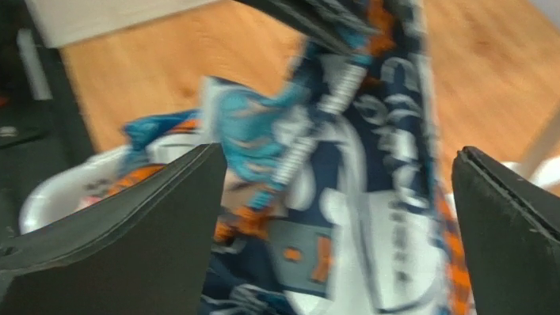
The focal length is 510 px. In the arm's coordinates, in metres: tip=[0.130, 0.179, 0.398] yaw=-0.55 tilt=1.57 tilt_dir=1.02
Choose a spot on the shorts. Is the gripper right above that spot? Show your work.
Shorts: pixel (360, 218)
Spot straight below the gripper: (301, 260)
Error right in the image: about 0.021 m
Error up in the image: about 0.013 m
Image right, in the arm's axes = (cos(yaw), sin(yaw)) = (cos(-0.55), sin(-0.55)) = (0.853, -0.523)
Image up, in the arm's axes = (-sin(yaw), cos(yaw)) = (0.523, 0.853)
Move = error right * image right + error up * image up = 0.021 * (0.853, -0.523) + 0.013 * (0.523, 0.853) = (0.025, 0.000) m
Target = tip + move = (0.130, 0.179) + (0.025, 0.000) = (0.155, 0.179) m
Length of the move = sqrt(0.025^2 + 0.000^2) = 0.025 m
Lined up (within 0.02 m)? 0.025 >= 0.02, so no
